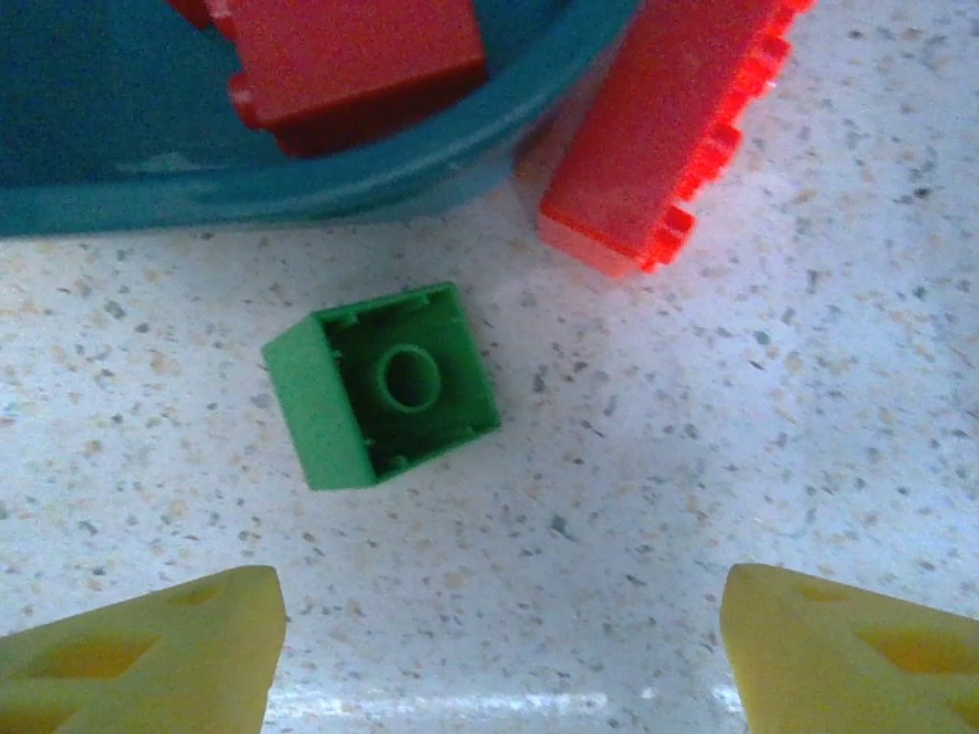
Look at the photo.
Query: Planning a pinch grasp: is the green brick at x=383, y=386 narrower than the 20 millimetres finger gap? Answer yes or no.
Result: no
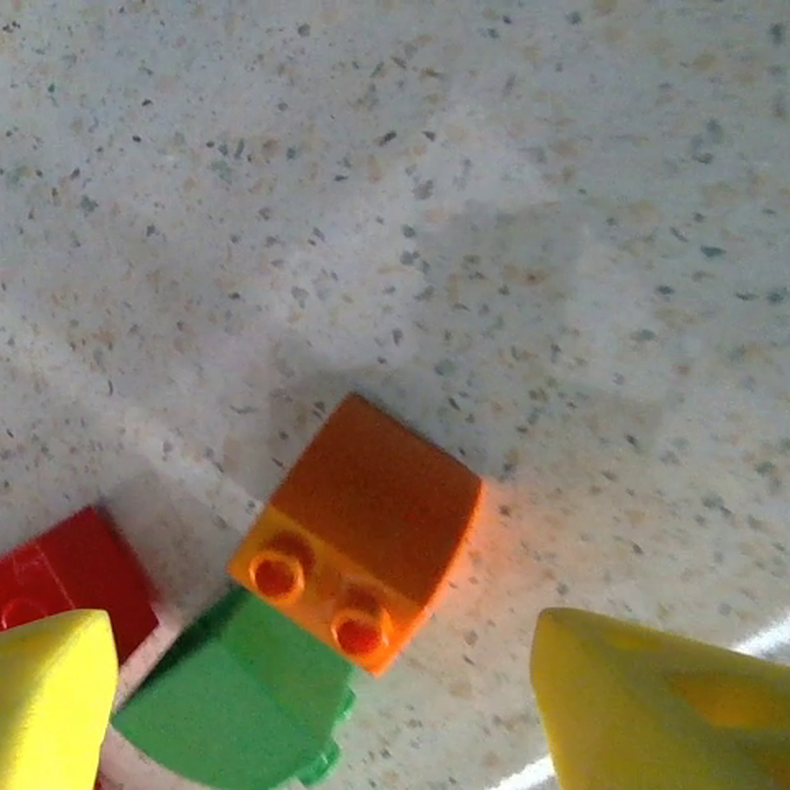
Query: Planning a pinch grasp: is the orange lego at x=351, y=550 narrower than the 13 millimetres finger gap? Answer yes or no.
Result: no
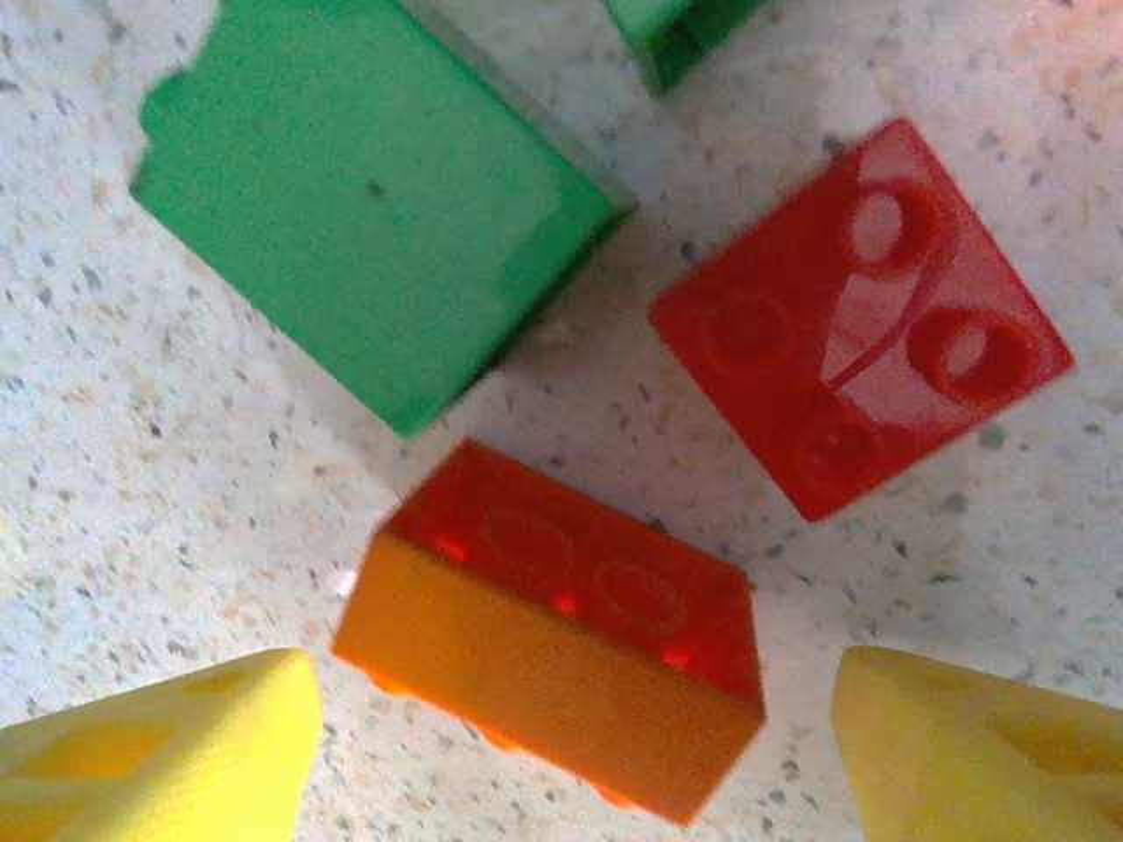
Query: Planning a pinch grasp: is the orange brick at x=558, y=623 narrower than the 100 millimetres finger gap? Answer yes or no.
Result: yes
